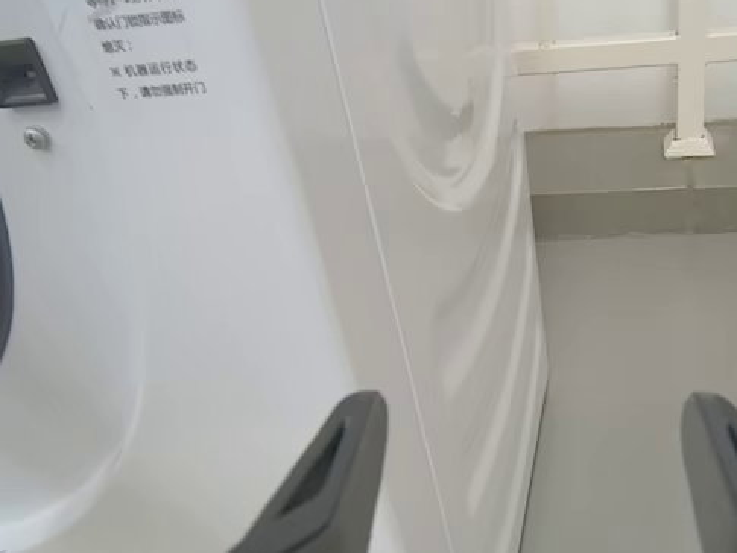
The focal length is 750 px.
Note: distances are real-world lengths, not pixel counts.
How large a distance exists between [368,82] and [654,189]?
84.7 centimetres

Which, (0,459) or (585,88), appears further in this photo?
(585,88)

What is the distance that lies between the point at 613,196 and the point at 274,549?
1072 millimetres

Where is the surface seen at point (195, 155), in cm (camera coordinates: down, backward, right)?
(-3.8, -25.8, -5.4)

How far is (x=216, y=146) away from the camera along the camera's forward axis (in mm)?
254

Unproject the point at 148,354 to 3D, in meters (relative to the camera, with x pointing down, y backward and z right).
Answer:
(0.032, -0.312, -0.086)

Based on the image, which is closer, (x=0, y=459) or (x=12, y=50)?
(x=12, y=50)

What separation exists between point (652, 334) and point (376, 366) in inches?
25.60

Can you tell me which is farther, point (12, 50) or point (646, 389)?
point (646, 389)

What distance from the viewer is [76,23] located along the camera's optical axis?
0.810 feet

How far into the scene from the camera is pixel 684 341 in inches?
33.04

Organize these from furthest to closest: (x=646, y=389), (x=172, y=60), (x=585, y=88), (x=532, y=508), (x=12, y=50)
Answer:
(x=585, y=88) → (x=646, y=389) → (x=532, y=508) → (x=12, y=50) → (x=172, y=60)

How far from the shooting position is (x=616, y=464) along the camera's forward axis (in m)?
0.694

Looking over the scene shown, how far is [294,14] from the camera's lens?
254 mm

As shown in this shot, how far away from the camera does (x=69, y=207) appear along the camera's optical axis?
0.310 m

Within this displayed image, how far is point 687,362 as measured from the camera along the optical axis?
2.646 feet

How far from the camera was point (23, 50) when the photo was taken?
0.919 feet

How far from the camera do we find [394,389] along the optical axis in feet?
1.076

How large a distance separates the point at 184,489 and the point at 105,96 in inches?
7.07

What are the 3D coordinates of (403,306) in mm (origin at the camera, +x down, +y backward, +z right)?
(14, -344, 16)

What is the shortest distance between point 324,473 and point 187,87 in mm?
179

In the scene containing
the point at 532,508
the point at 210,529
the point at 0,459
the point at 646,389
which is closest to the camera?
the point at 210,529

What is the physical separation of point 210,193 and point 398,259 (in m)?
0.100
